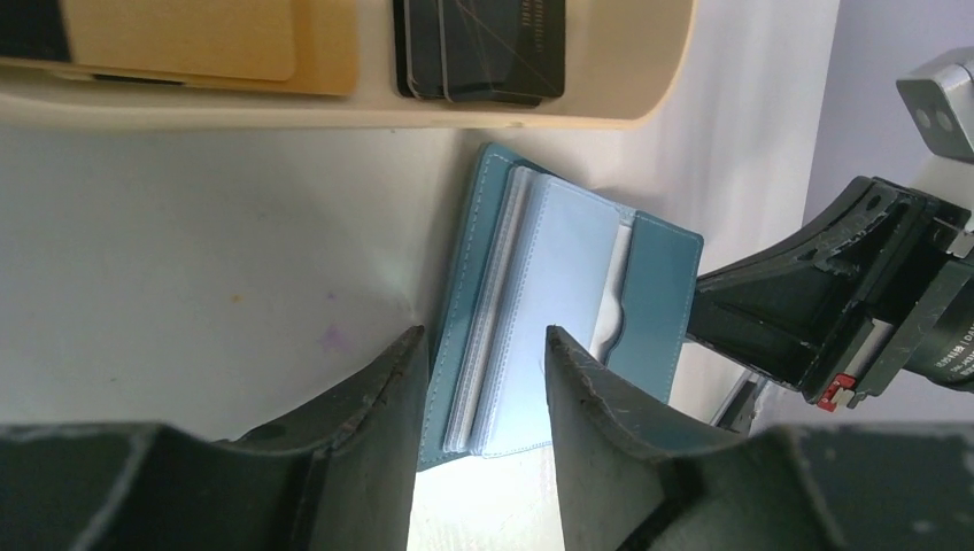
fingertip distance (the beige tray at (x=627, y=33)): 105 mm.
camera-to-upward-tilting gold VIP card at (x=245, y=45) distance: 90 mm.
the upward-tilting gold VIP card at (x=245, y=45) left-right relation to gripper: Left.
